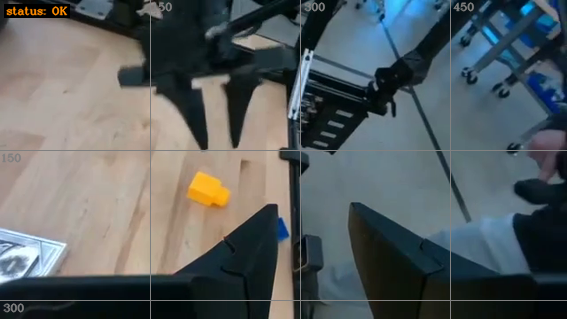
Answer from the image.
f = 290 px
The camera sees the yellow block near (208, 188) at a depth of 415 millimeters.
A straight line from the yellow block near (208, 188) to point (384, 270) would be 368 millimeters long.
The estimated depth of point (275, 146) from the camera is 557 millimeters.
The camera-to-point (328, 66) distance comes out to 2523 millimeters.
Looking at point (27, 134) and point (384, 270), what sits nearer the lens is point (384, 270).
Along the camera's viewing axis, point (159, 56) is 234 millimeters out.
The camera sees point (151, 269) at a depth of 354 millimeters.
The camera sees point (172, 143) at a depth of 471 millimeters.
